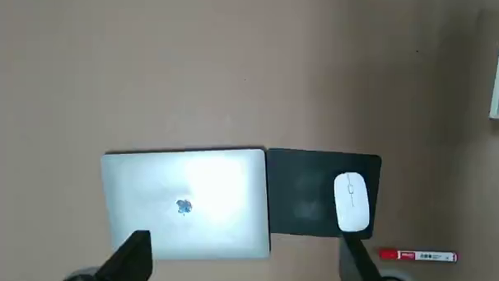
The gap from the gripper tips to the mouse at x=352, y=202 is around 44.5 centimeters.
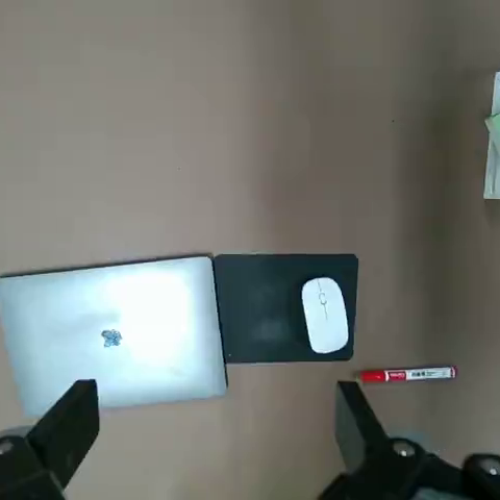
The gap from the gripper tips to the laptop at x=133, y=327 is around 44.7 centimeters.
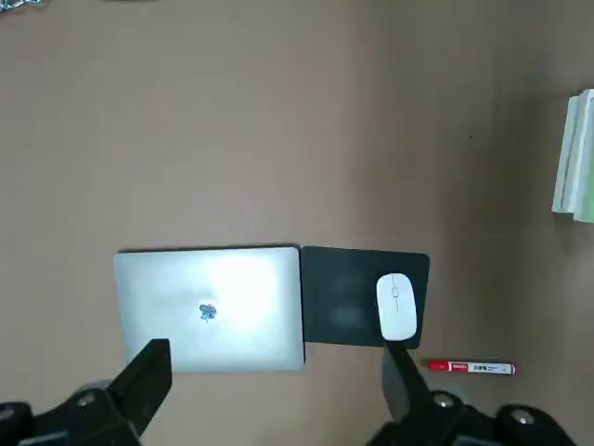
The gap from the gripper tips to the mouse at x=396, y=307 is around 44.6 centimeters.
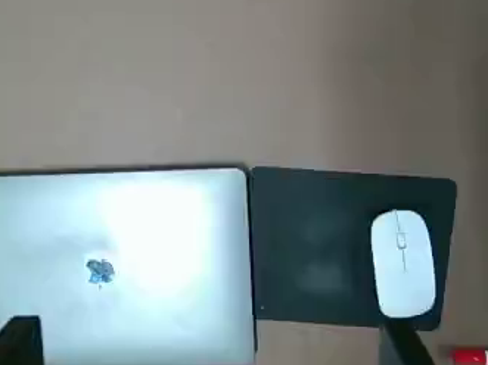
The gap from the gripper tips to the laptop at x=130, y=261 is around 44.9 centimeters.
